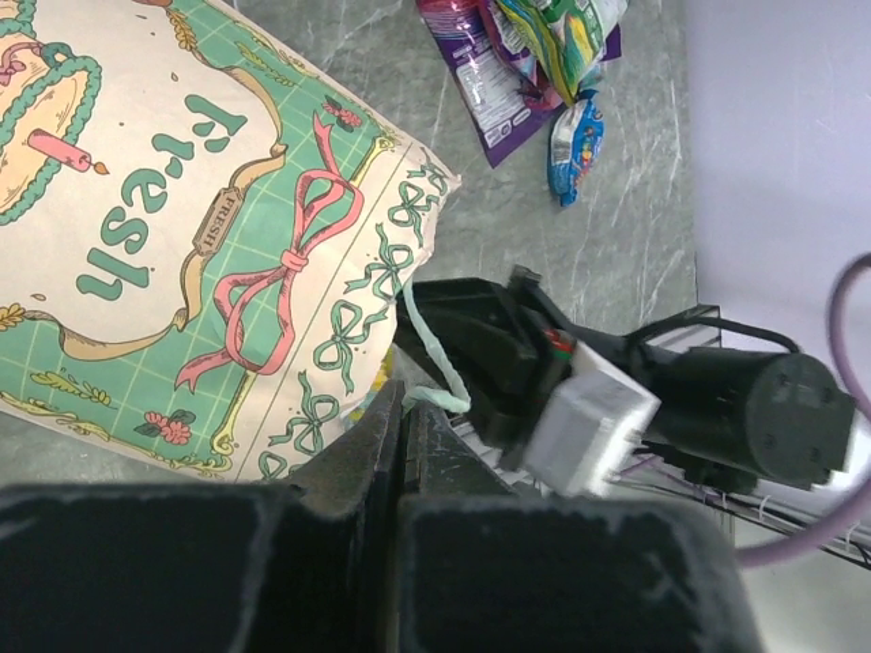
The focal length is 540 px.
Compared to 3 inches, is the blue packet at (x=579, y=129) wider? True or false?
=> False.
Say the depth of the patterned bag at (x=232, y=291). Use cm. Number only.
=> 18.8
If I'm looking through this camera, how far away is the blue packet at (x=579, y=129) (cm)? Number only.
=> 54.5
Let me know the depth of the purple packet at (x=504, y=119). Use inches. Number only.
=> 19.6
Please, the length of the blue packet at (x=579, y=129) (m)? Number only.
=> 0.113
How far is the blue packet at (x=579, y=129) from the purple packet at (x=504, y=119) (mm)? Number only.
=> 95
